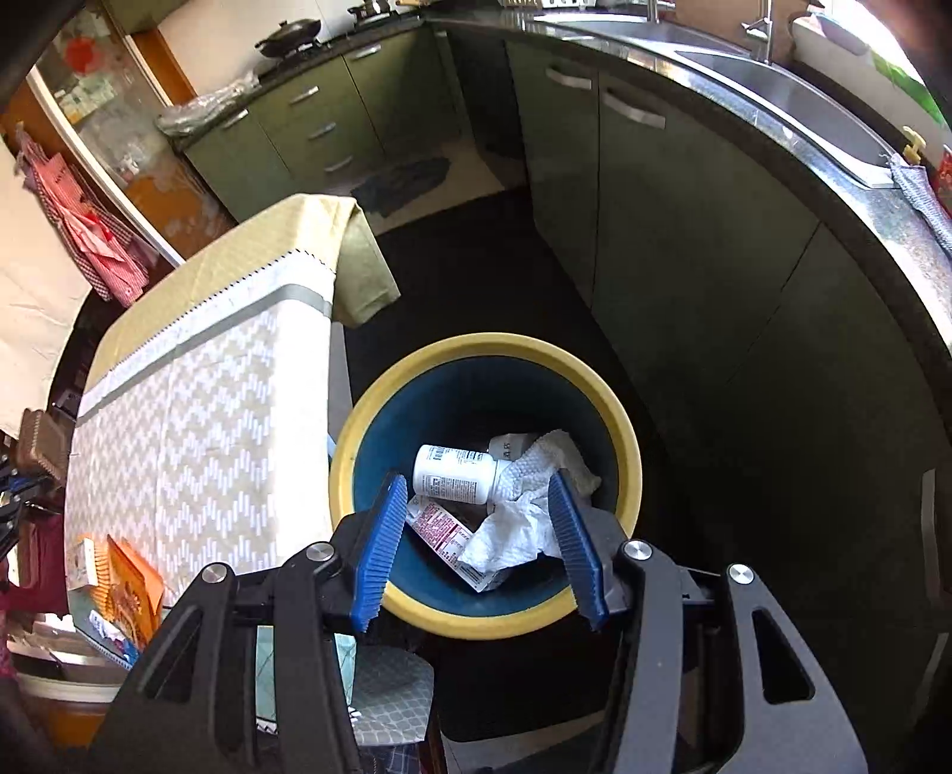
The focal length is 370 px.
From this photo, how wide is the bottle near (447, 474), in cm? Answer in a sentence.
Width-wise, the bottle near (447, 474) comes in at 4.5 cm.

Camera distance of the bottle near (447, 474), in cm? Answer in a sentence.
The camera is separated from the bottle near (447, 474) by 30.5 cm.

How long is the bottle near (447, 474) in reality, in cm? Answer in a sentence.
In real life, the bottle near (447, 474) is about 7.2 cm long.

